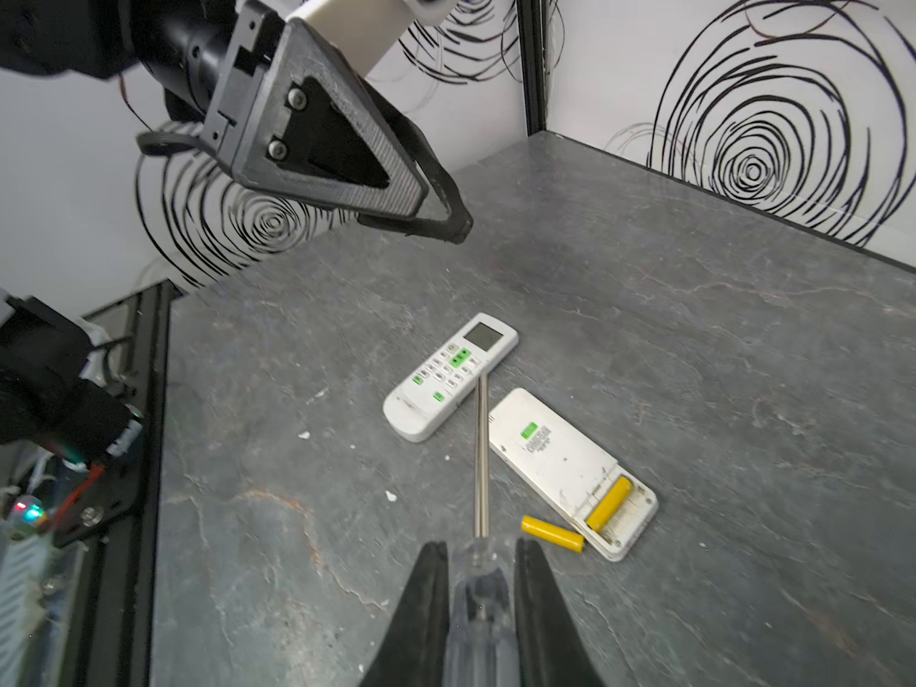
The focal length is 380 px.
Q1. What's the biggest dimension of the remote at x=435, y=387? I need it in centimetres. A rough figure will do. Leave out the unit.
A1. 15

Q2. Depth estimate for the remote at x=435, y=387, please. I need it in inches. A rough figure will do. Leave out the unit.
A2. 14

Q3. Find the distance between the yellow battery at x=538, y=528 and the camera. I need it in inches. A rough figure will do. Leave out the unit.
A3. 11

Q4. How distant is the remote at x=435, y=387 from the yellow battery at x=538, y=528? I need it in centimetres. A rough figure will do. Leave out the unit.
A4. 15

